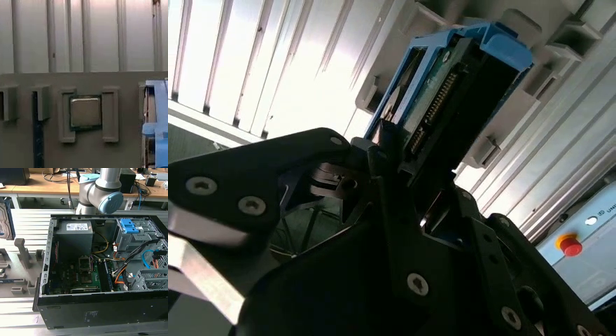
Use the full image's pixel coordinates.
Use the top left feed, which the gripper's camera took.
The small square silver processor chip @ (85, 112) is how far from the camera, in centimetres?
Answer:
37.2 centimetres
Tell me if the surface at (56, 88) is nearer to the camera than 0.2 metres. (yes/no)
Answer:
no
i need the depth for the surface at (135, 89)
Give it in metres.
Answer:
0.369 metres
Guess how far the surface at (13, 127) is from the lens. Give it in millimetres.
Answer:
400 millimetres
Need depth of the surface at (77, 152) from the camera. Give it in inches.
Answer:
15.2 inches
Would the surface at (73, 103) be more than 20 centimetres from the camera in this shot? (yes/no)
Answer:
yes
